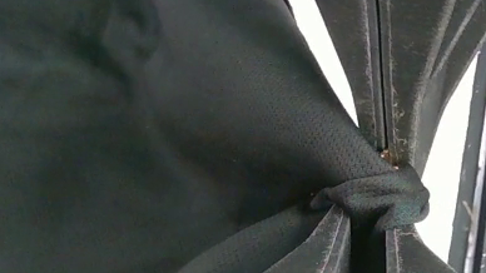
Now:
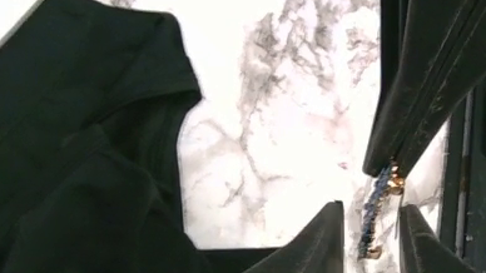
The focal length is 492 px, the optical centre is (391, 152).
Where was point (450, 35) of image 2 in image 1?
moved
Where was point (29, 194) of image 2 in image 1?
out of view
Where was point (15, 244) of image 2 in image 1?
out of view
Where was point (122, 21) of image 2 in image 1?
out of view
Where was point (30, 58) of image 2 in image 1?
out of view
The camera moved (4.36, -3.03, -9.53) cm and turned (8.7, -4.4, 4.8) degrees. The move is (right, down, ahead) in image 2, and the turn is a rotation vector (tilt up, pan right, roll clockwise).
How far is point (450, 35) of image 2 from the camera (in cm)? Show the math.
Match in image 1: it moved, so can't triangulate
Depth by eye: about 12.3 cm
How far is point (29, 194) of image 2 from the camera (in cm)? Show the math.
Match in image 1: out of view, so can't triangulate
Depth by eye: about 26.4 cm
